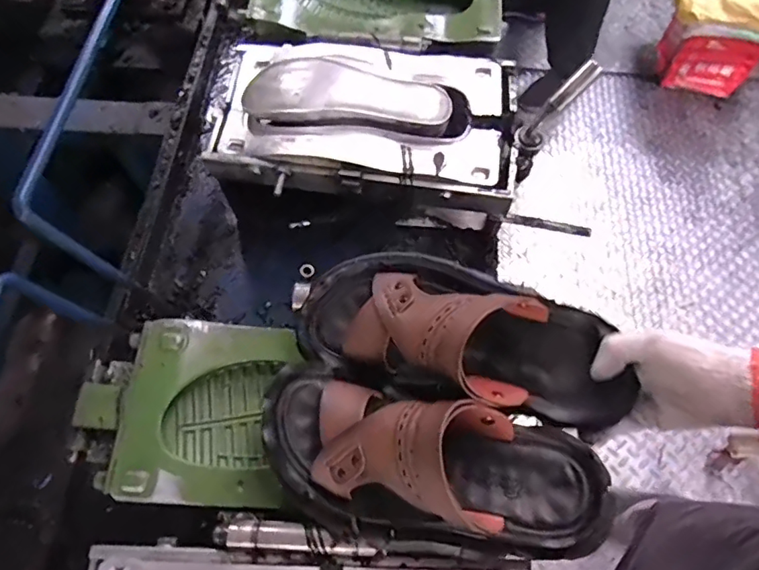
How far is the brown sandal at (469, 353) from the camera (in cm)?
45.2
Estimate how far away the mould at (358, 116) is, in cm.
64.2
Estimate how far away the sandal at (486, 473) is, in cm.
42.1
